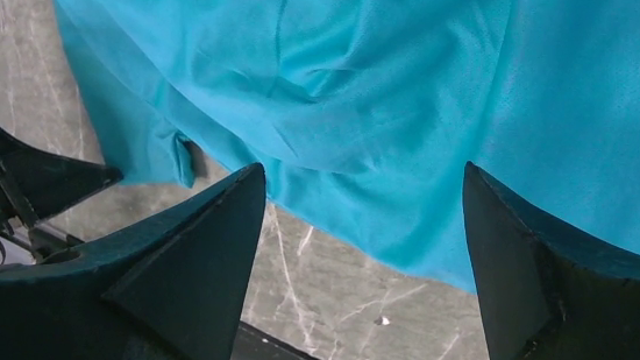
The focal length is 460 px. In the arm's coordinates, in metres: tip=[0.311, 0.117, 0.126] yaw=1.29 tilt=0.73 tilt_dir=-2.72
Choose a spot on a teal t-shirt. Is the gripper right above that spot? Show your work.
Teal t-shirt: pixel (362, 18)
Spot straight below the gripper: (477, 90)
Error right in the picture ≈ -0.044 m
Error up in the picture ≈ 0.039 m
Picture right, in the arm's axes = (cos(yaw), sin(yaw)) = (cos(1.29), sin(1.29)) = (0.277, 0.961)
Picture up, in the arm's axes = (-sin(yaw), cos(yaw)) = (-0.961, 0.277)
Move = error right · picture right + error up · picture up = -0.044 · (0.277, 0.961) + 0.039 · (-0.961, 0.277) = (-0.050, -0.031) m
Target = tip + move = (0.311, 0.117) + (-0.050, -0.031) = (0.261, 0.086) m
Distance to move = √((-0.050)² + (-0.031)²) = 0.059 m
Lined up (within 0.02 m)? 0.059 ≥ 0.02, so no
